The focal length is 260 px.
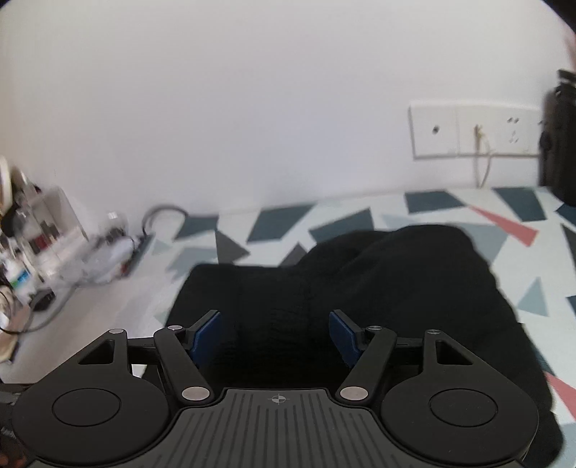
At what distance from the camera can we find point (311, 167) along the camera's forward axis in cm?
45.8

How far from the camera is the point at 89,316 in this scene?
16.91 inches

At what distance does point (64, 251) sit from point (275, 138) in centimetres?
70.5

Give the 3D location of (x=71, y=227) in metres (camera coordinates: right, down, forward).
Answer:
(-0.651, -0.071, 0.682)

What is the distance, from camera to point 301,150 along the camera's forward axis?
441mm

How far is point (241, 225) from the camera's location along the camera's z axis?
505mm

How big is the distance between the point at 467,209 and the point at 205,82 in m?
0.488

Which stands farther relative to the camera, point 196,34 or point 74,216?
point 74,216

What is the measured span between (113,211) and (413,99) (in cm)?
72.1

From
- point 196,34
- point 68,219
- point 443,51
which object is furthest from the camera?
point 68,219

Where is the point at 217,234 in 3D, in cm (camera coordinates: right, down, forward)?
(-11.0, -2.9, 50.5)

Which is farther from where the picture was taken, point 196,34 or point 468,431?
point 196,34

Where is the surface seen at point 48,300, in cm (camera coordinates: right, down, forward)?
(-59.4, 13.2, 51.3)

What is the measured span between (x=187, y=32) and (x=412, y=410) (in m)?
0.532

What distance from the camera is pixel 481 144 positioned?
0.341 meters

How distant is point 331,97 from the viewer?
1.221ft

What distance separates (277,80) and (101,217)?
1.945 feet

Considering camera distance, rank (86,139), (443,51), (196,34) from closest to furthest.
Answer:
(443,51)
(196,34)
(86,139)

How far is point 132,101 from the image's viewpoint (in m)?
0.432

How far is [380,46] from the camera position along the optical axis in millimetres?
299

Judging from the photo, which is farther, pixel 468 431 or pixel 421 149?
pixel 421 149

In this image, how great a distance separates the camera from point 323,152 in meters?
0.435

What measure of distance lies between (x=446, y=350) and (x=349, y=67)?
0.412m
